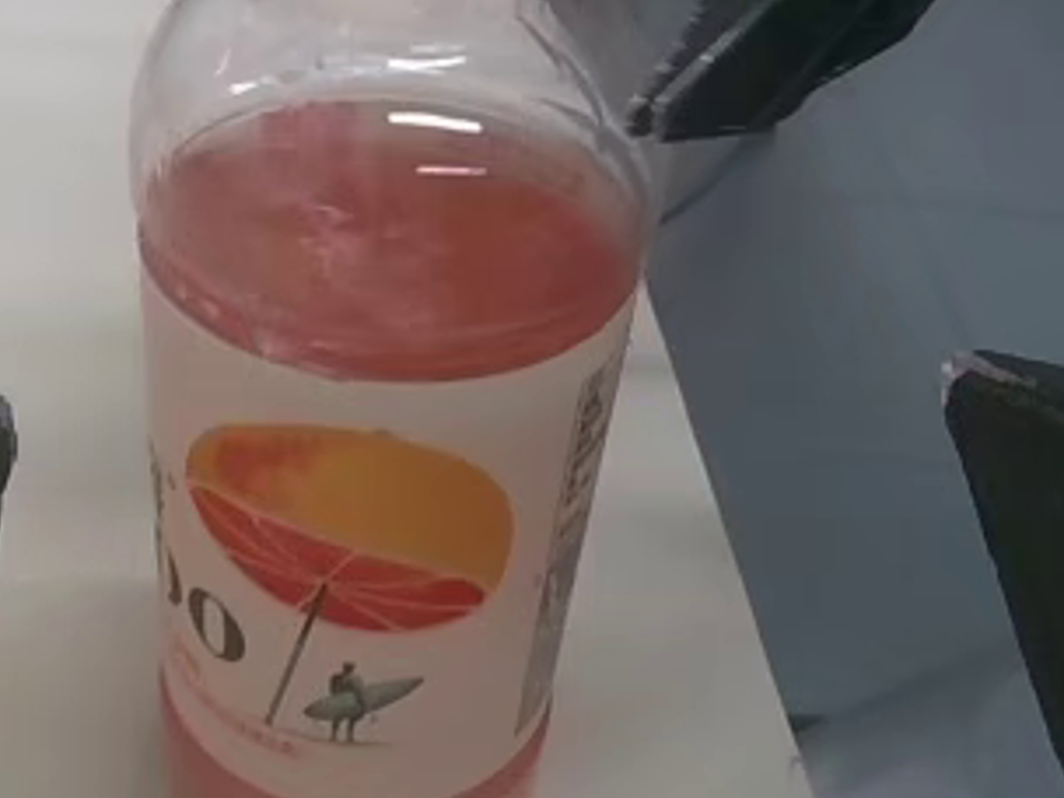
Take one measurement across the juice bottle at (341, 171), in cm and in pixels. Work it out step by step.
Physical size ≈ 5.7 cm
Endpoints: (133, 165), (644, 180)
Size in pixels = √((644 - 133)² + (180 - 165)²) = 511 px
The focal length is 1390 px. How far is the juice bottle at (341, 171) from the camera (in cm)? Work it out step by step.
Distance from the camera = focal length × physical size / size in pixels = 1390 × 5.7 / 511 = 15.5 cm
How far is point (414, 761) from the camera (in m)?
0.191
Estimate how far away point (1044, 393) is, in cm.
8.6
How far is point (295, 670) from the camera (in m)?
0.179
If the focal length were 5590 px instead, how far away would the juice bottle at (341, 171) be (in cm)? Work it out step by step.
Distance from the camera = focal length × physical size / size in pixels = 5590 × 5.7 / 511 = 62.4 cm
